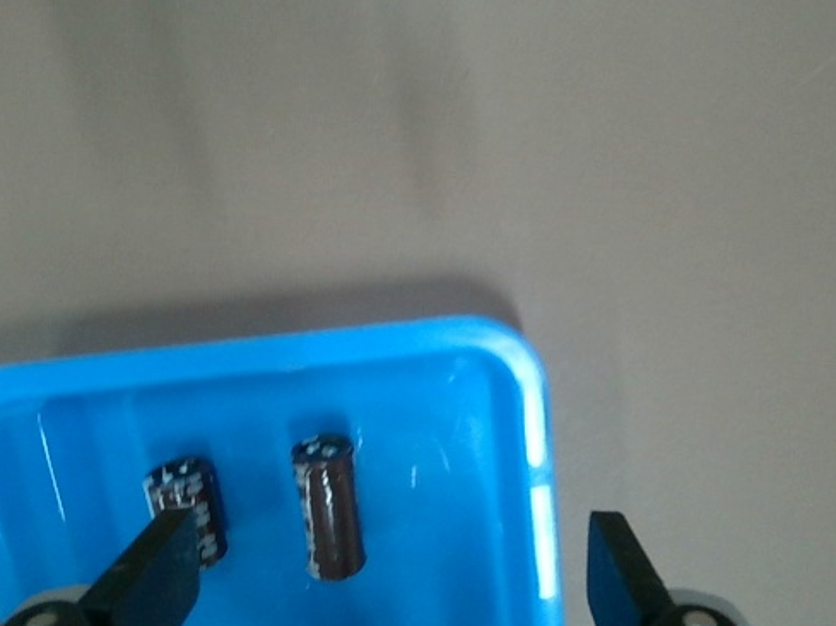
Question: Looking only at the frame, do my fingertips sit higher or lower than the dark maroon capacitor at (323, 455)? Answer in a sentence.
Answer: In the frame, the fingertips appear lower than the dark maroon capacitor at (323, 455).

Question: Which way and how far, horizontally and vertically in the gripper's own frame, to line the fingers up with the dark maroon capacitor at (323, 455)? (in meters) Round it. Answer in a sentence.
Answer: The alignment correction needed for the dark maroon capacitor at (323, 455) in gripper coordinates is 0.04 metres left and 0.02 metres down.

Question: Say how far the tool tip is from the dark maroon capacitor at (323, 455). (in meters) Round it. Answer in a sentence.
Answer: The dark maroon capacitor at (323, 455) lies roughly 0.14 metres from the fingertips.

